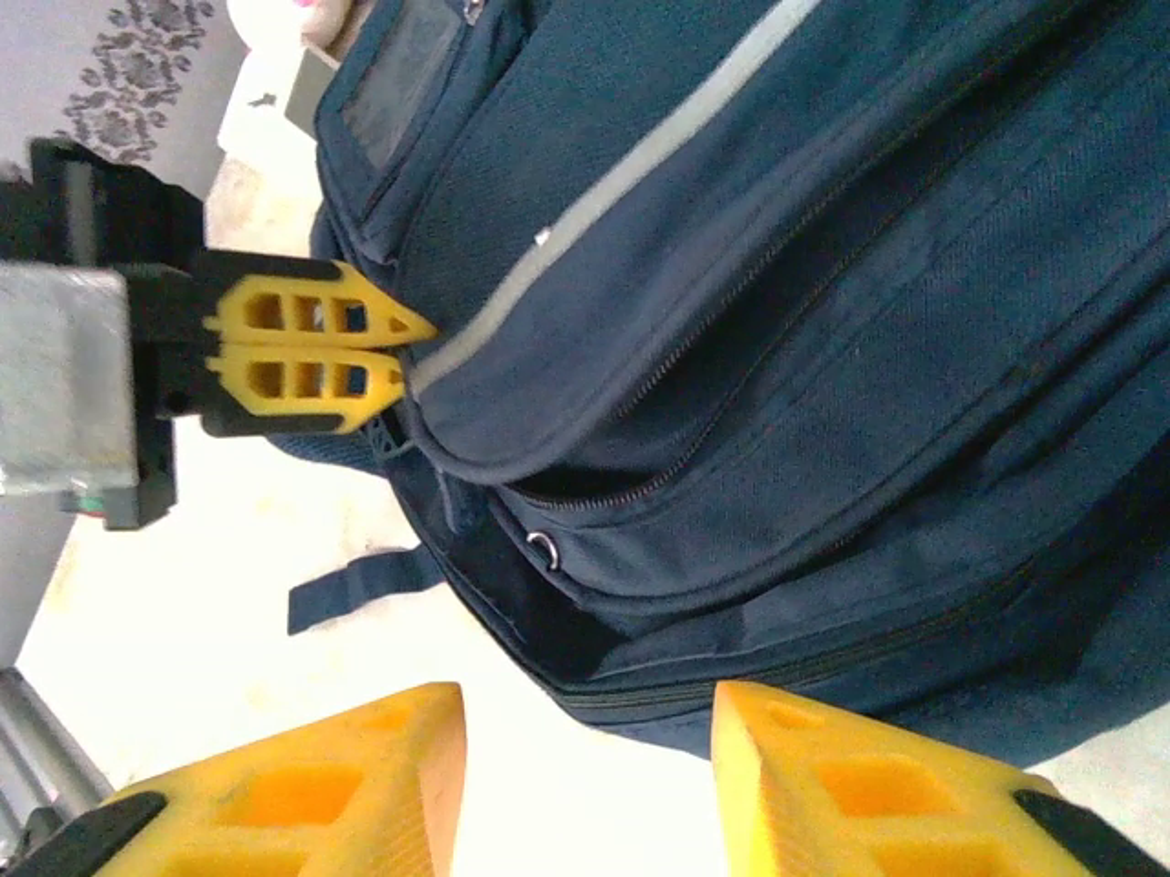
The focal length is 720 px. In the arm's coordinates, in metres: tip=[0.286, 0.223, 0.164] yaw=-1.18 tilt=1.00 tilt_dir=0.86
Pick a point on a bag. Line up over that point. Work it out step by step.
Bag: pixel (741, 430)
Going straight down, the gripper lands at: (889, 731)
Error right in the image ≈ -0.001 m
Error up in the image ≈ 0.065 m
Image right, in the arm's axes = (cos(yaw), sin(yaw)) = (cos(-1.18), sin(-1.18)) = (0.381, -0.925)
Image up, in the arm's axes = (-sin(yaw), cos(yaw)) = (0.925, 0.381)
Move = error right * image right + error up * image up = -0.001 * (0.381, -0.925) + 0.065 * (0.925, 0.381) = (0.060, 0.026) m
New position = tip + move = (0.286, 0.223) + (0.060, 0.026) = (0.346, 0.249) m
Distance to move = sqrt(0.060^2 + 0.026^2) = 0.065 m
Already lined up (within 0.02 m)? 0.065 >= 0.02, so no
